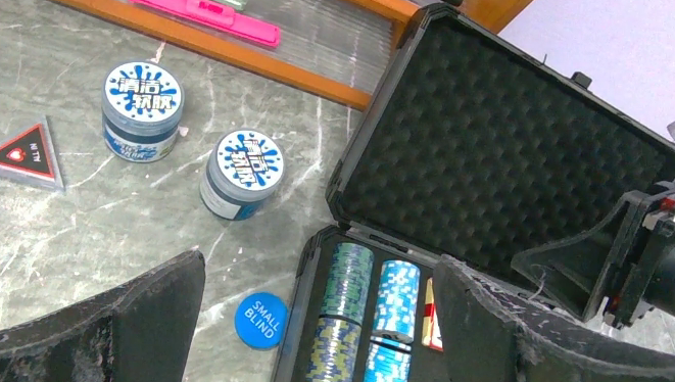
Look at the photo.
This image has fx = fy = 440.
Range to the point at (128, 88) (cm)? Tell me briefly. In camera coordinates, the point at (128, 88) has a depth of 36.1 cm.
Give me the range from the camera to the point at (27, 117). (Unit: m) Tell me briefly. The point at (27, 117) lies at roughly 0.385 m from the camera.
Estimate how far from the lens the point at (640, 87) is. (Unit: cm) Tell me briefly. The estimated depth of the point at (640, 87) from the camera is 72.0 cm.
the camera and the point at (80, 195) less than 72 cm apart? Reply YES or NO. YES.
